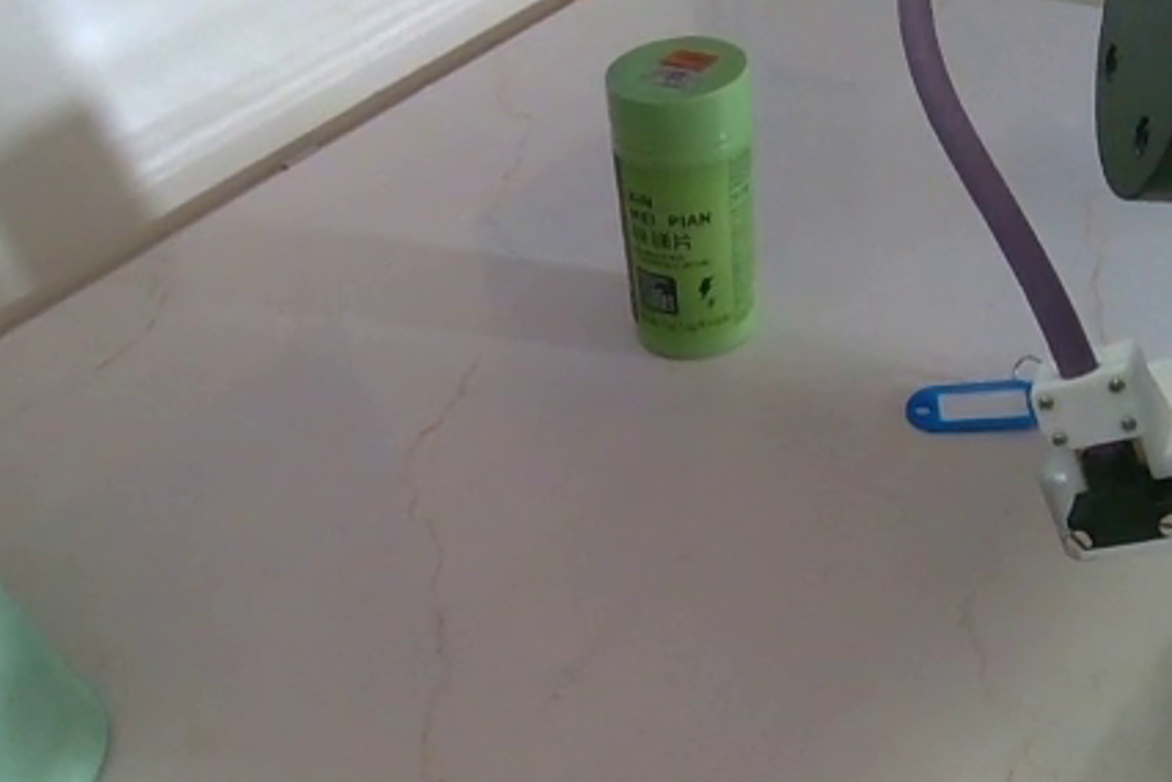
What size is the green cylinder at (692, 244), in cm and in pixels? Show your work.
Actual span ≈ 11.3 cm
Edge pixels: (674, 41), (703, 356)
Span in pixels = √((703 - 674)² + (356 - 41)²) = 316 px
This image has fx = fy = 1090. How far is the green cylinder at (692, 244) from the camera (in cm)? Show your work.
Depth = focal length · actual span / span in pixels = 1090 · 11.3 / 316 = 39.0 cm
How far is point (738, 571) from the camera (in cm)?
35.4
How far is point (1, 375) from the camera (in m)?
0.491
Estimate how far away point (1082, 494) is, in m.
0.235
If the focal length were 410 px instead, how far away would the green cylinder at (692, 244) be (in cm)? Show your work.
Depth = focal length · actual span / span in pixels = 410 · 11.3 / 316 = 14.7 cm
